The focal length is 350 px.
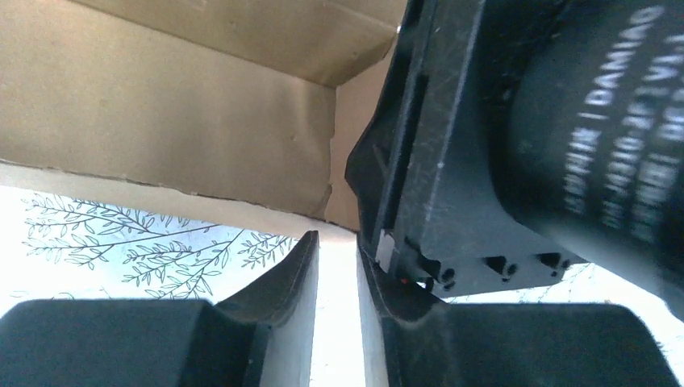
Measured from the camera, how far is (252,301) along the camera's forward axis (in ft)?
0.25

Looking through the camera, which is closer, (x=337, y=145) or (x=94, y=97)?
(x=94, y=97)

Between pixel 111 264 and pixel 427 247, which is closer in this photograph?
pixel 427 247

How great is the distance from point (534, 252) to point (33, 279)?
0.590ft

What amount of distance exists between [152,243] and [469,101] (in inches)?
5.87

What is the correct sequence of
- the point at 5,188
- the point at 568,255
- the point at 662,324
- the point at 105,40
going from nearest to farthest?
1. the point at 568,255
2. the point at 5,188
3. the point at 105,40
4. the point at 662,324

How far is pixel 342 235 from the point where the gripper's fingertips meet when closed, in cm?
2.4

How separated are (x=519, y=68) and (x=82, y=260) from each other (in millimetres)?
172

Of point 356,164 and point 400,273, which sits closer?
point 400,273

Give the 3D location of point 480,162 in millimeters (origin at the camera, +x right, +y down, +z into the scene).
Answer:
(26, -7, 67)

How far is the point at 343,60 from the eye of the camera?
0.19 metres

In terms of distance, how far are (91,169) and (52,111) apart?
3.0 centimetres

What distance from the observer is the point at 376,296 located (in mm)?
85

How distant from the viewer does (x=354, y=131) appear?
7.65 inches

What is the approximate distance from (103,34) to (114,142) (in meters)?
0.05

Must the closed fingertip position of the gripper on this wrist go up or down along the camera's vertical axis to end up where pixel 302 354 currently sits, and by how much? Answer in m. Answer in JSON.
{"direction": "down", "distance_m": 0.028}

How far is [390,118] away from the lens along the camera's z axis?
12.6 centimetres

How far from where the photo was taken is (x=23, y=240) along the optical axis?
0.14 metres

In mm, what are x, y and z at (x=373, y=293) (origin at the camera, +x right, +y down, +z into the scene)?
(8, 24, 88)

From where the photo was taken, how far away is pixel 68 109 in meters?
0.15

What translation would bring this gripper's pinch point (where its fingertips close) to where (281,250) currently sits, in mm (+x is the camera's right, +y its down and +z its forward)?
(-30, 9, 29)

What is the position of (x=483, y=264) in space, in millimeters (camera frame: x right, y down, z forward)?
(34, 16, 84)

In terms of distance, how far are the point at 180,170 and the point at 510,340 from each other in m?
0.17

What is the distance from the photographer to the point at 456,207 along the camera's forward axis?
0.07 meters

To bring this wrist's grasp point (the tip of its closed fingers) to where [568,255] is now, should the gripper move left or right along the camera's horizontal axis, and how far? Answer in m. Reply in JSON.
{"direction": "right", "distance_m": 0.062}

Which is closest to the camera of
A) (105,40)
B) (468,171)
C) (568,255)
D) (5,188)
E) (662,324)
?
(468,171)

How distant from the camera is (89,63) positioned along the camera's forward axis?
6.24 inches
